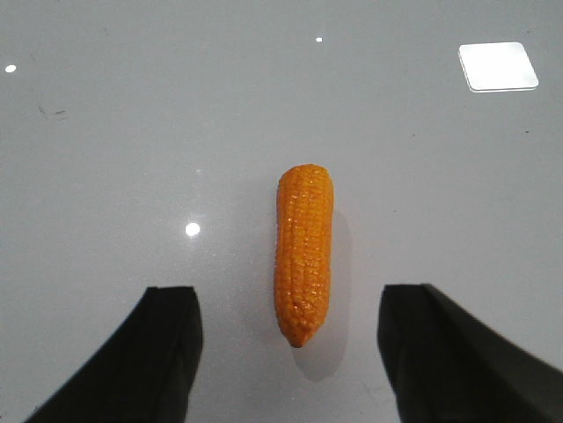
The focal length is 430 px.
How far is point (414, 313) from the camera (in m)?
0.097
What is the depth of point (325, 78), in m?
0.444
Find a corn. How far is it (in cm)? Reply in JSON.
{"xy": [302, 284], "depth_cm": 28.5}
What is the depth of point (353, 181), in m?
0.373
